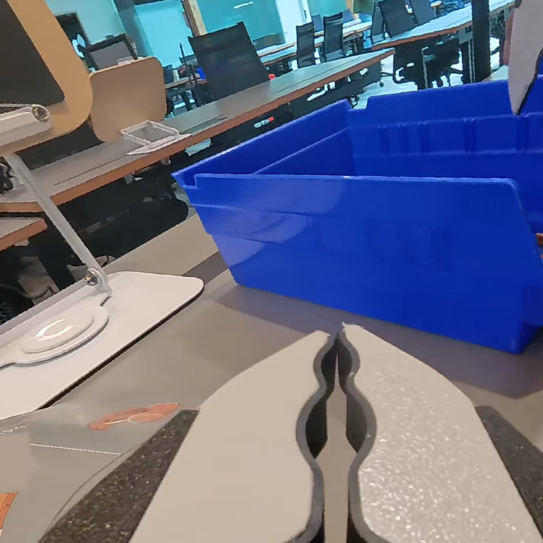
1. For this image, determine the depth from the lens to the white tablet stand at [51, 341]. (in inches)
Maybe 16.5 in.
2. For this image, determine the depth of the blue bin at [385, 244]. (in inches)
Maybe 10.2 in.
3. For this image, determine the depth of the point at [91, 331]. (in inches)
Maybe 16.5 in.
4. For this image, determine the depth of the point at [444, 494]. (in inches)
Maybe 2.7 in.
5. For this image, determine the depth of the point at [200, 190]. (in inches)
Maybe 15.2 in.
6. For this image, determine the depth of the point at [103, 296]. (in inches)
Maybe 19.4 in.
